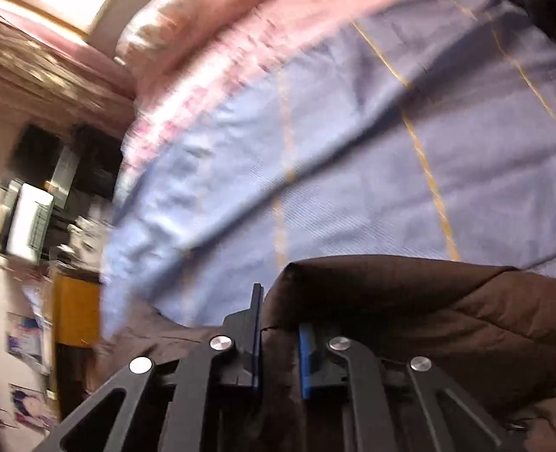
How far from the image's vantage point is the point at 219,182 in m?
0.36

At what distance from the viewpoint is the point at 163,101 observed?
26.64 inches

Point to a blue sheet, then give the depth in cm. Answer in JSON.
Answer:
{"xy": [413, 137], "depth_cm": 21.3}

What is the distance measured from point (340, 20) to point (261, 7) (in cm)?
35.8

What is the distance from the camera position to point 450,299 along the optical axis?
13.4 cm

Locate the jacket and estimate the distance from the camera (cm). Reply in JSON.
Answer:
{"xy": [435, 310], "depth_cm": 13.9}

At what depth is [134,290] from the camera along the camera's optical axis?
43.5cm

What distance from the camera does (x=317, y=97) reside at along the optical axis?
300mm

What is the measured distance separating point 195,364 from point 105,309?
2.036 ft

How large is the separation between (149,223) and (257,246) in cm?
28.7

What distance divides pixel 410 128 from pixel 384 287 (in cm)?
16.7

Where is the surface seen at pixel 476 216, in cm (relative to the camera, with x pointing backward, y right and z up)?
(-16.4, 15.5, 0.7)

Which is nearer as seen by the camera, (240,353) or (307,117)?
(240,353)

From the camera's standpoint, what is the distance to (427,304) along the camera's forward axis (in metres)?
0.14

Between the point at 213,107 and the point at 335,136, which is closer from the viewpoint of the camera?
the point at 335,136

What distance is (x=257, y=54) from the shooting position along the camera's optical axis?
0.43 m

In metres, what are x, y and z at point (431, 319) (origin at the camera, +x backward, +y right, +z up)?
(-0.139, 0.097, -0.059)

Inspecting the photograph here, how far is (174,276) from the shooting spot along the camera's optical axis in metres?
0.36

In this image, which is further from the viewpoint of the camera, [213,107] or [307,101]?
[213,107]
